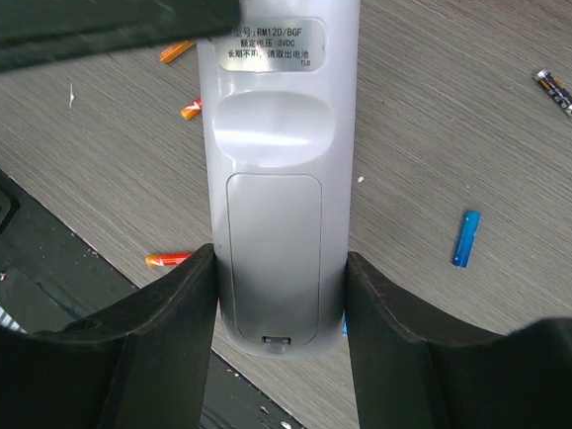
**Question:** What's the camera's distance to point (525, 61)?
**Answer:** 289 millimeters.

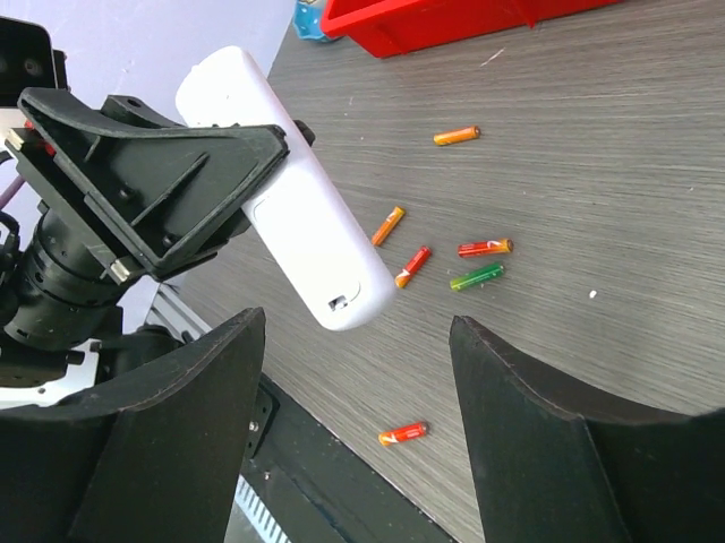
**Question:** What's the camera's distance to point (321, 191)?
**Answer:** 202 millimeters.

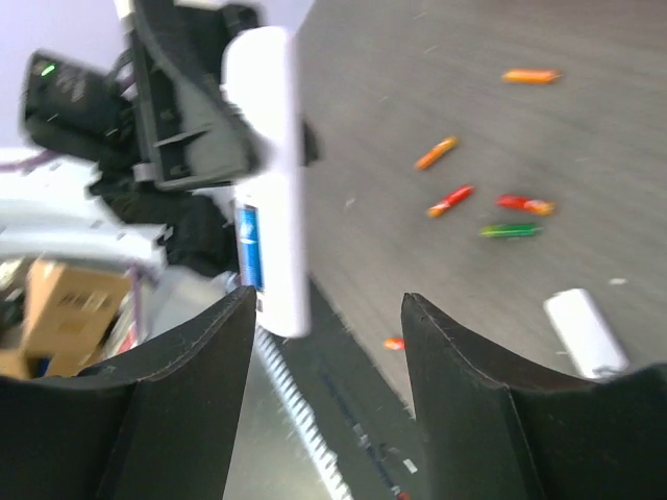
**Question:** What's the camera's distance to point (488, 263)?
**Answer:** 341 millimeters.

